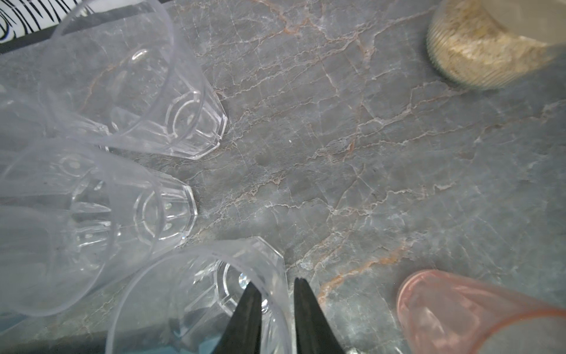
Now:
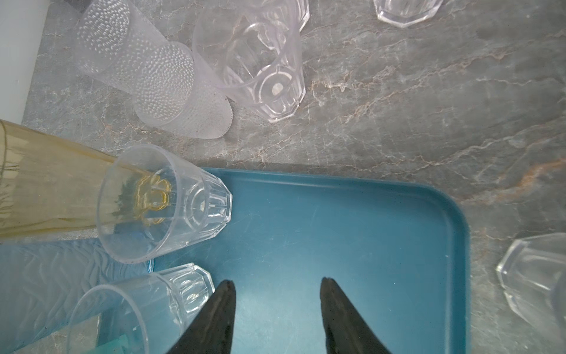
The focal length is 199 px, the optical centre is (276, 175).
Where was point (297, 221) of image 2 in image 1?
out of view
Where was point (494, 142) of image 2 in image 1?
[290, 268]
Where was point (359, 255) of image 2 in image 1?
out of view
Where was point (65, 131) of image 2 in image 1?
out of view
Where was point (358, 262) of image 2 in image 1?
out of view
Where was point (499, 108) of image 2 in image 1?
[287, 232]
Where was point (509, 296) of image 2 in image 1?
out of view
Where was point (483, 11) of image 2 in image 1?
[257, 138]
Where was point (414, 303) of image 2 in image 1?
out of view
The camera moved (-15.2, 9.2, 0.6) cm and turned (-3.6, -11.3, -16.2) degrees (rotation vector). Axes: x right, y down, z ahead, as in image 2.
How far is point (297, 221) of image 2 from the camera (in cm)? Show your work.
Match in image 1: out of view, so can't triangulate
Estimated depth ≈ 19.8 cm
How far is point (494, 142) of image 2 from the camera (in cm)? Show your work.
Match in image 1: (290, 268)
Lens distortion: small, but non-square pixels can throw off triangulation
Estimated depth ≈ 16.1 cm
